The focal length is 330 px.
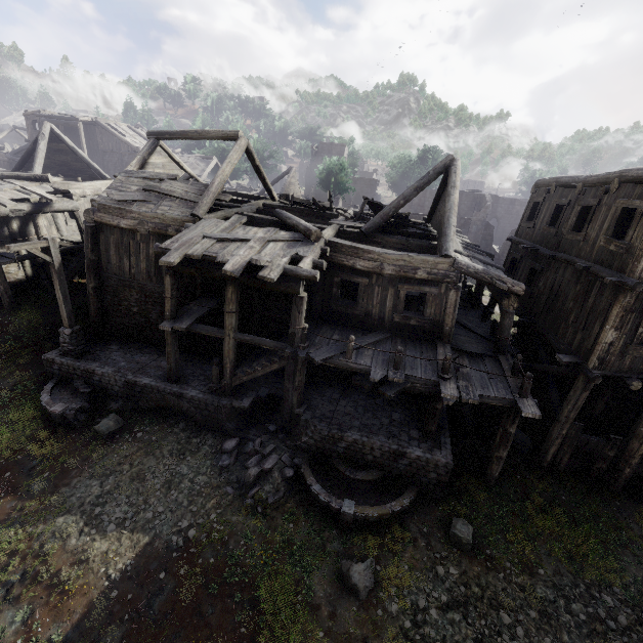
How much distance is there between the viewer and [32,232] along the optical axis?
18.3 metres

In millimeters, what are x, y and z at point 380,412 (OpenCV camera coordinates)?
(2175, 3340, 12060)

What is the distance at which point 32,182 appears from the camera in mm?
17562

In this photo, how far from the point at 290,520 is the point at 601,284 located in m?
12.1

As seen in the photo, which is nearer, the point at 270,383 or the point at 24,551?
the point at 24,551

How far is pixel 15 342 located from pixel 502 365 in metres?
20.8

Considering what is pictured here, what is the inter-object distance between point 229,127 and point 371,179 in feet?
130

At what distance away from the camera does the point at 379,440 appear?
34.6 feet

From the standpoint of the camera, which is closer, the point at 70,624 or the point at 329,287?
the point at 70,624

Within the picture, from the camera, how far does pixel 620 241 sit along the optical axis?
9687mm

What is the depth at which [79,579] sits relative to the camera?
8.42 metres

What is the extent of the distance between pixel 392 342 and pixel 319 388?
3515 millimetres

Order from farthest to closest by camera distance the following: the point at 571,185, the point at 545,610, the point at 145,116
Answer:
the point at 145,116
the point at 571,185
the point at 545,610

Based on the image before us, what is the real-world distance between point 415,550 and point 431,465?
2.34 meters

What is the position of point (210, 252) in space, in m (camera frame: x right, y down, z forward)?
(-3.40, -2.12, 10.05)

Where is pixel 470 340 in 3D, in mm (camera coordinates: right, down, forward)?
(5806, 737, 12735)

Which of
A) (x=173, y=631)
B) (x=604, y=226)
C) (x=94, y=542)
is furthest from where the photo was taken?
(x=604, y=226)

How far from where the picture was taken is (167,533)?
9380 millimetres

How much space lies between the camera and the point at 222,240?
420 inches

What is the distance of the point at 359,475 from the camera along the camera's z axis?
10.4 m

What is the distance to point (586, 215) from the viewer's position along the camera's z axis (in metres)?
12.2

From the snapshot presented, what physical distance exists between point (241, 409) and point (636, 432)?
13.2m

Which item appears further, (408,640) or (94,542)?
(94,542)
